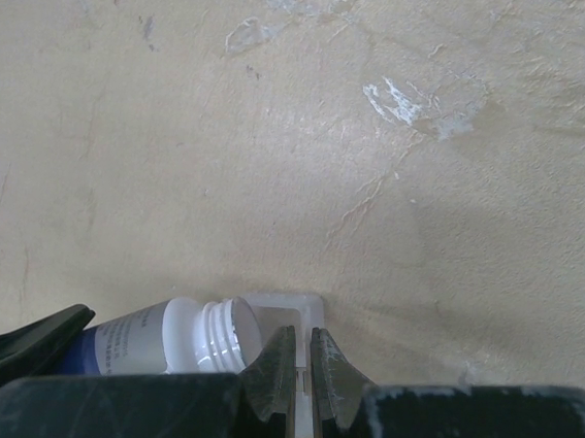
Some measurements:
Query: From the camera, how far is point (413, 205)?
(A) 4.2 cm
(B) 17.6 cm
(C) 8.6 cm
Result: B
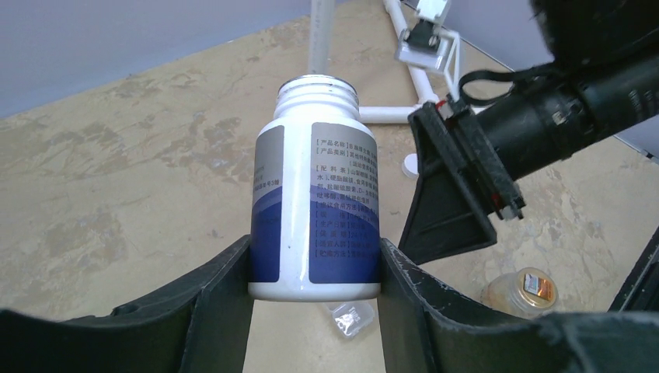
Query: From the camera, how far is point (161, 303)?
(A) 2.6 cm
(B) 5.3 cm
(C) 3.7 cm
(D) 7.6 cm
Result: D
